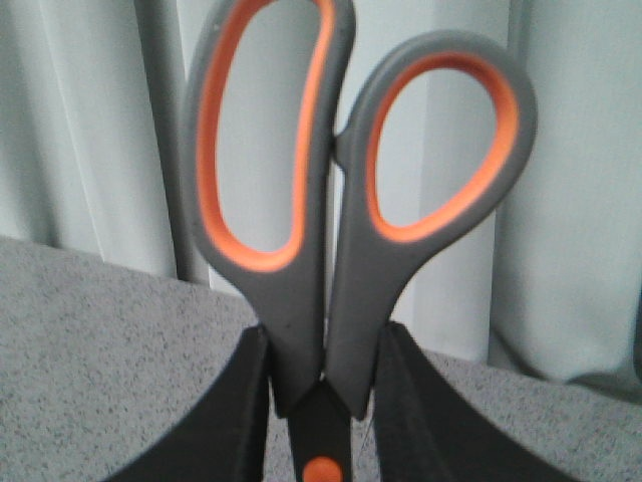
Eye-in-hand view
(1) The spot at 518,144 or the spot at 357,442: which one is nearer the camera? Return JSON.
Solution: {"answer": "spot at 518,144"}
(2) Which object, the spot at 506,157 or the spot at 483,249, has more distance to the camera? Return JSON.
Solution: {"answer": "spot at 483,249"}
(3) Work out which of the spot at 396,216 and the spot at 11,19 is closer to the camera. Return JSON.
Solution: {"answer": "spot at 396,216"}
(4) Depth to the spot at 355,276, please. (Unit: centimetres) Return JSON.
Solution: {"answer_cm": 10.6}
